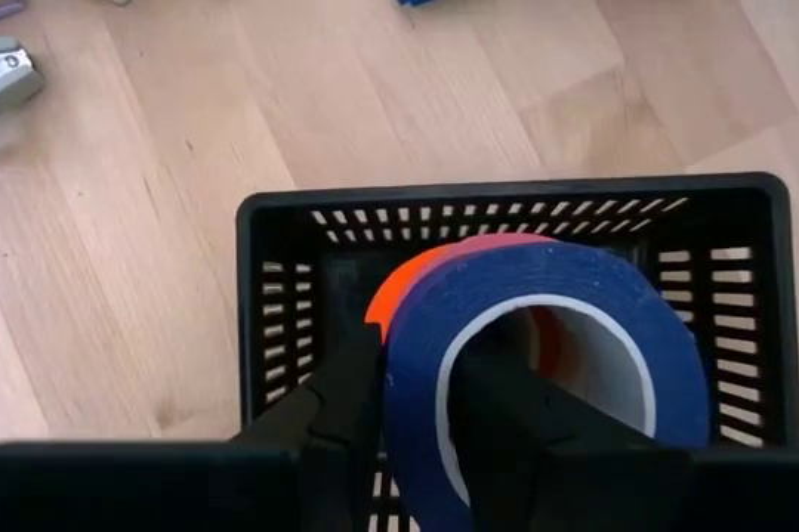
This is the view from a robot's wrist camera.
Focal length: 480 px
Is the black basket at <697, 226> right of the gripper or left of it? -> Easy: right.
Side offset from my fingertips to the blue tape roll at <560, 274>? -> I'd say 2.3 centimetres right.
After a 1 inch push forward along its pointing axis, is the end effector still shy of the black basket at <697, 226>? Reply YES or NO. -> YES.
